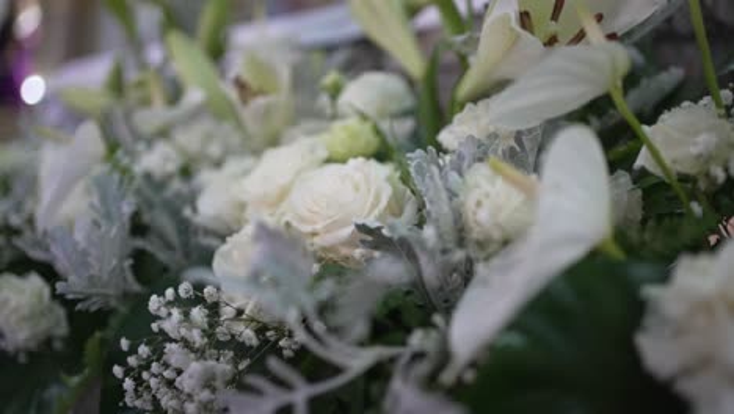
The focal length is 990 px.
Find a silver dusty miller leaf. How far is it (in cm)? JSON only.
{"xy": [98, 250], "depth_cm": 63.4}
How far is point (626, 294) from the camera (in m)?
0.430
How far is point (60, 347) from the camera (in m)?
0.730
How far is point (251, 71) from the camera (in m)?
0.820
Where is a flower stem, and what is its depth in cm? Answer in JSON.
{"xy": [650, 146], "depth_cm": 48.6}
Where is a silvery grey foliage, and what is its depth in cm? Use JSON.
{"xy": [438, 229], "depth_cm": 51.2}
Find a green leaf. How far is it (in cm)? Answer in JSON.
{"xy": [430, 101], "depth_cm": 72.3}
